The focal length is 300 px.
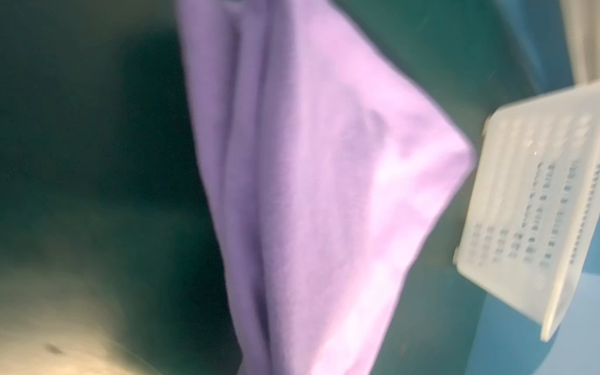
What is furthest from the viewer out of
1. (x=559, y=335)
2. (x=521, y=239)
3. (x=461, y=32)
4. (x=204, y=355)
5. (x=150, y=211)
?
(x=559, y=335)

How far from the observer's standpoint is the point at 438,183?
214mm

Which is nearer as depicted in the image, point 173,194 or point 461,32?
point 173,194

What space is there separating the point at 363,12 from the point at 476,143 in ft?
0.829

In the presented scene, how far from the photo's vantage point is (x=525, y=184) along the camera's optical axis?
334 millimetres

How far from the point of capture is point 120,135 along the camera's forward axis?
0.355 feet

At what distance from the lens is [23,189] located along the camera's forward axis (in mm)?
91

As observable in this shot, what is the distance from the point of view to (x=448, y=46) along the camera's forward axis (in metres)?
0.277

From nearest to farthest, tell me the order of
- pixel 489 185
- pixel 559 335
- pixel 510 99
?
pixel 489 185 < pixel 510 99 < pixel 559 335

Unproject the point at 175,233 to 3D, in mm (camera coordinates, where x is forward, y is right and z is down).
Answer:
(130, -57, 20)

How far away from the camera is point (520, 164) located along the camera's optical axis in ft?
1.120

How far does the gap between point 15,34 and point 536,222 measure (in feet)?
1.344

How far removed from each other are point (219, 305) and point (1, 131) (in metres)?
0.113

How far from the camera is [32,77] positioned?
0.289ft

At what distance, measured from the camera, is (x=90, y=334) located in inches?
4.40

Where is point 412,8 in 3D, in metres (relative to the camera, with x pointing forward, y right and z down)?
(0.228, 0.082, -0.122)

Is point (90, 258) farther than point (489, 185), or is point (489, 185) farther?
point (489, 185)

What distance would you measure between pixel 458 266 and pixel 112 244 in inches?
15.55

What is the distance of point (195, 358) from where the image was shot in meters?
0.149

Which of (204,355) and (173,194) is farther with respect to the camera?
(204,355)

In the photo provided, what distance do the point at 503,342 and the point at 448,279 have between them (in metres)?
0.282

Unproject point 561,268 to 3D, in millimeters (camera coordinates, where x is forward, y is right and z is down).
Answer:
(297, 245, 71)

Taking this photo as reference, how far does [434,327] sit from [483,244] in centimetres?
11.9
